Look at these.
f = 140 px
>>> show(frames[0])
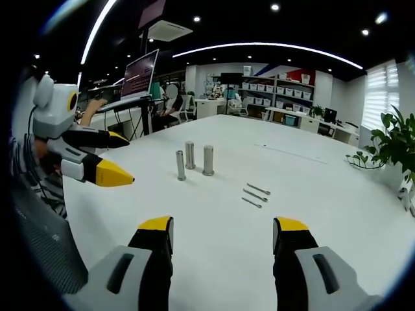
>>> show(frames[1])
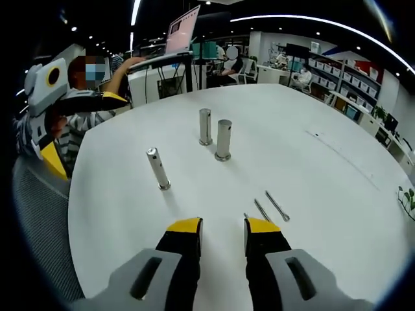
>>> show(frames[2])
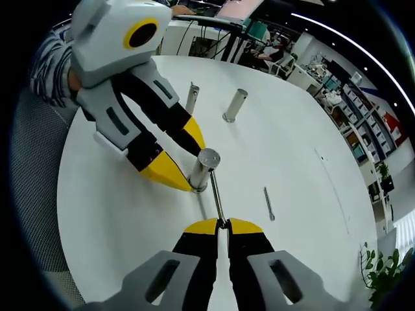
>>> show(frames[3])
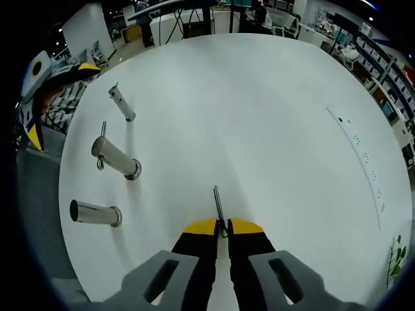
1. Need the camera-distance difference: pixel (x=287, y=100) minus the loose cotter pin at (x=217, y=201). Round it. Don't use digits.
six centimetres
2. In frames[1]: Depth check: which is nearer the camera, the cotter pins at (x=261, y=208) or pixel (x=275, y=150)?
the cotter pins at (x=261, y=208)
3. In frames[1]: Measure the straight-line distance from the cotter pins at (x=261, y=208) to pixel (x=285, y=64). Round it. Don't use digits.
four hundred thirty-six centimetres
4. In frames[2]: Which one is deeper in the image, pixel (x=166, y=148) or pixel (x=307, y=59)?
pixel (x=307, y=59)
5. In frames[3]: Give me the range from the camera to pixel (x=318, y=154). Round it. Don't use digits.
fifteen centimetres
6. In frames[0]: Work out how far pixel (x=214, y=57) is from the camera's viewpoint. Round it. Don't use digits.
four hundred sixty-five centimetres
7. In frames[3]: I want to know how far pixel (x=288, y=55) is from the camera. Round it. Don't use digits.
twenty-nine centimetres
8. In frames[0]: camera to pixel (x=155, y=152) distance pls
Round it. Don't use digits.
forty centimetres
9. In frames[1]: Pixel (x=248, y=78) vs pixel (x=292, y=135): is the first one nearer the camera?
no
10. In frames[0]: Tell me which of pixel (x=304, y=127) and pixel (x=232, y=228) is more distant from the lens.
pixel (x=304, y=127)
